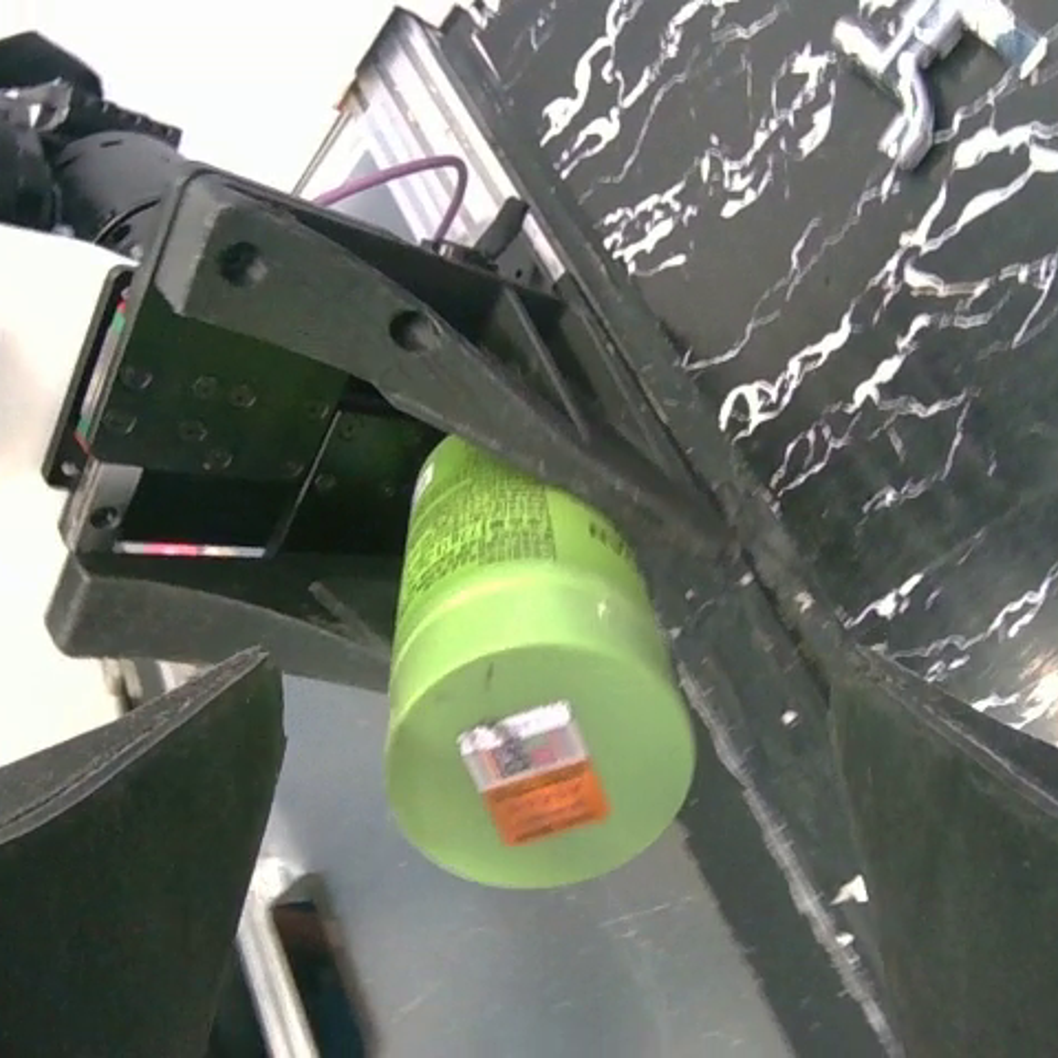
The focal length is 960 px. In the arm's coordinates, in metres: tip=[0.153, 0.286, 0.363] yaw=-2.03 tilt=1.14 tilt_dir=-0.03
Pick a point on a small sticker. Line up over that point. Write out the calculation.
Small sticker: pixel (523, 750)
Spot straight below the gripper: (556, 661)
Offset right in the image ≈ -0.004 m
Offset up in the image ≈ -0.014 m
Image right, in the arm's axes = (cos(yaw), sin(yaw)) = (cos(-2.03), sin(-2.03)) = (-0.443, -0.896)
Image up, in the arm's axes = (-sin(yaw), cos(yaw)) = (0.896, -0.443)
Move = offset right × image right + offset up × image up = -0.004 × (-0.443, -0.896) + (-0.014) × (0.896, -0.443) = (-0.011, 0.010) m
Target = tip + move = (0.153, 0.286) + (-0.011, 0.010) = (0.142, 0.296) m
Distance to move = √((-0.011)² + 0.010²) = 0.015 m
Lined up before moving (within 0.02 m)? 0.015 < 0.02, so yes
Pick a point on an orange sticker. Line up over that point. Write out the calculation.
Orange sticker: pixel (549, 803)
Spot straight below the gripper: (556, 661)
Offset right in the image ≈ -0.005 m
Offset up in the image ≈ -0.023 m
Image right, in the arm's axes = (cos(yaw), sin(yaw)) = (cos(-2.03), sin(-2.03)) = (-0.443, -0.896)
Image up, in the arm's axes = (-sin(yaw), cos(yaw)) = (0.896, -0.443)
Move = offset right × image right + offset up × image up = -0.005 × (-0.443, -0.896) + (-0.023) × (0.896, -0.443) = (-0.018, 0.015) m
Target = tip + move = (0.153, 0.286) + (-0.018, 0.015) = (0.135, 0.301) m
Distance to move = √((-0.018)² + 0.015²) = 0.023 m
Lined up before moving (within 0.02 m)? 0.023 ≥ 0.02, so no
